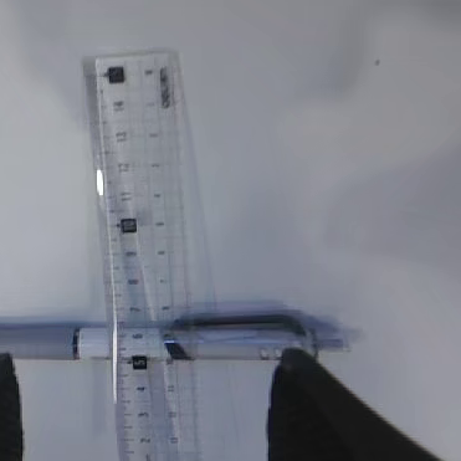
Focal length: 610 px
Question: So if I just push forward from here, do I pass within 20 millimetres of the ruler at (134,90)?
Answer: no

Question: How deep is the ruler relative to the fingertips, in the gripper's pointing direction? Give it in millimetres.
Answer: 100 millimetres

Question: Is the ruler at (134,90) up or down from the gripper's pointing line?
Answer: up

